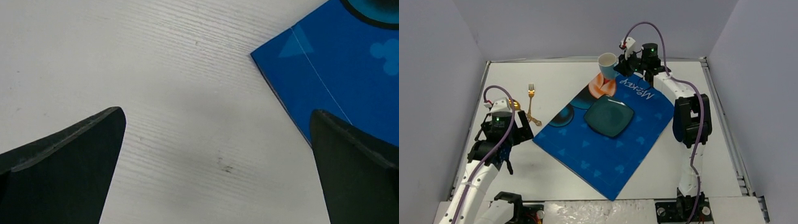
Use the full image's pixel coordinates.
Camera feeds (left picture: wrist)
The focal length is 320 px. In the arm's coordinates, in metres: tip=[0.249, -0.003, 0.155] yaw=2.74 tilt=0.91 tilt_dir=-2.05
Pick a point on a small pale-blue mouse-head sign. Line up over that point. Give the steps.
Small pale-blue mouse-head sign: pixel (390, 54)
Where the gripper would land: (207, 101)
Gap right in the picture ≈ 0.173 m
Gap up in the picture ≈ 0.045 m
Picture right, in the arm's axes = (cos(yaw), sin(yaw)) = (cos(2.74), sin(2.74)) = (-0.920, 0.391)
Picture up, in the arm's axes = (-sin(yaw), cos(yaw)) = (-0.391, -0.920)
Move = gap right × picture right + gap up × picture up = 0.173 × (-0.920, 0.391) + 0.045 × (-0.391, -0.920) = (-0.177, 0.026) m
New position = tip + move = (0.249, -0.003) + (-0.177, 0.026) = (0.072, 0.023) m
Distance to move = √((-0.177)² + 0.026²) = 0.179 m
Lined up to begin with (within 0.02 m)? 0.179 ≥ 0.02, so no
